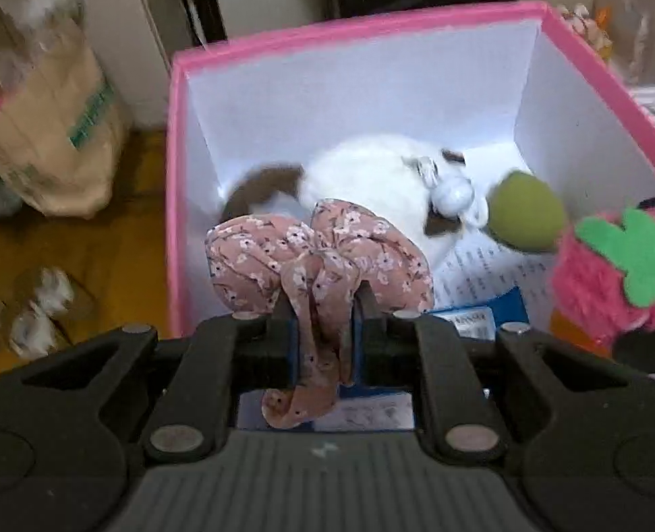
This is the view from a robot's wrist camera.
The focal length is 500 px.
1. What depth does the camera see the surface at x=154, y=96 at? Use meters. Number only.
1.192
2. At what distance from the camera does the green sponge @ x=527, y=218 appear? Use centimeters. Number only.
26.4
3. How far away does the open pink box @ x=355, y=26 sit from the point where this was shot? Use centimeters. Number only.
22.9
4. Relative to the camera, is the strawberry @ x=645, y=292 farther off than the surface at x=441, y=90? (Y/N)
N
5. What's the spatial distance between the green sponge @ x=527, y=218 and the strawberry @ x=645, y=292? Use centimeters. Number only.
15.0
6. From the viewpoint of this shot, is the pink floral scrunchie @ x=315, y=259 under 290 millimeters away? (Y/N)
Y
